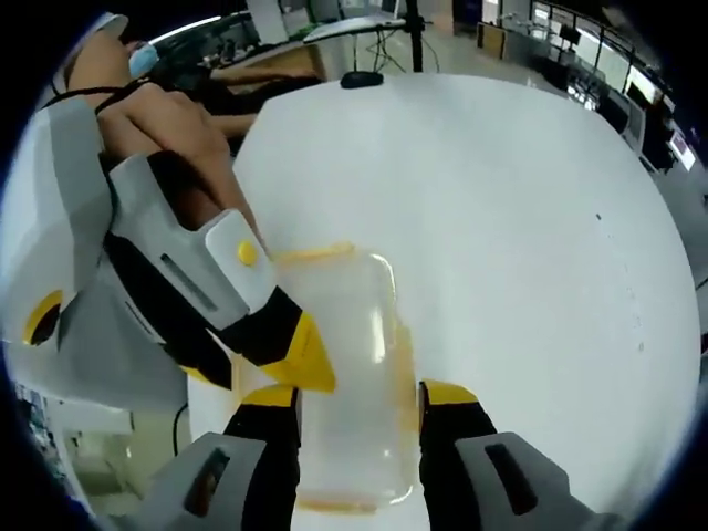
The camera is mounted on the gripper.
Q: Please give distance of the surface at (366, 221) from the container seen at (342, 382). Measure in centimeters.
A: About 16.2 centimeters.
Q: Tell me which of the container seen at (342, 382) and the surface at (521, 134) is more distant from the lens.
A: It would be the surface at (521, 134).
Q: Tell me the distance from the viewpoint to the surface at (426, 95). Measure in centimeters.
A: About 35.9 centimeters from the camera.
